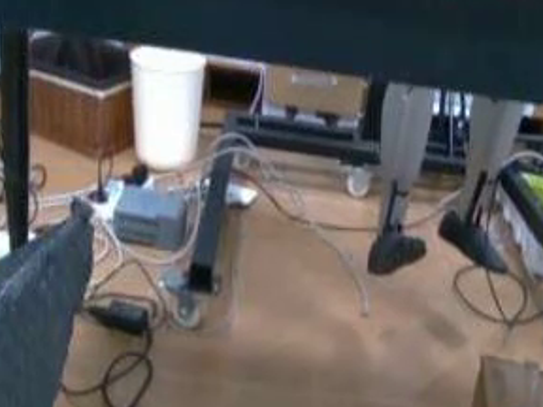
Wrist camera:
[request] Please report the distance between the lens and pixel (287, 95). In m, please.
[reply] I'd estimate 2.26 m.
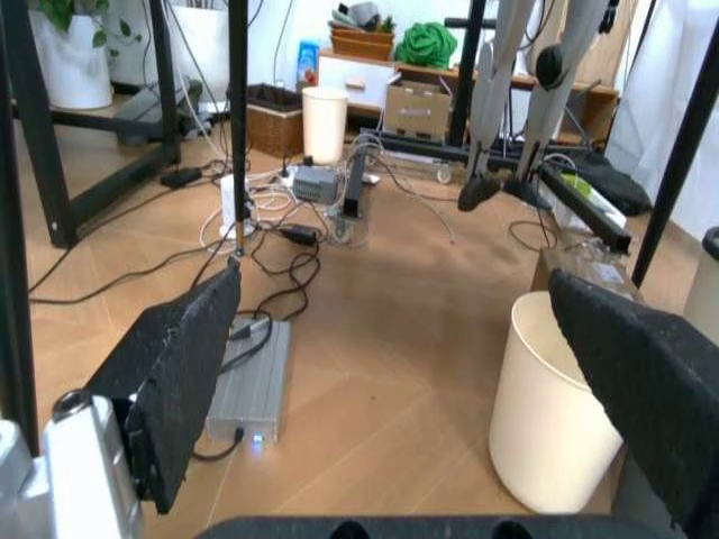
[request] Please report the distance between the lens and the cream round bin @ (551, 405). In m, please.
[reply] I'd estimate 0.56 m.
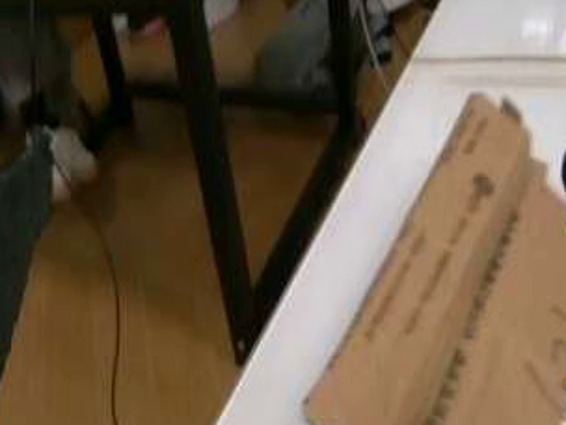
[request] Please report the distance between the lens and the cardboard @ (466, 325). In m, please.
[reply] I'd estimate 0.32 m.
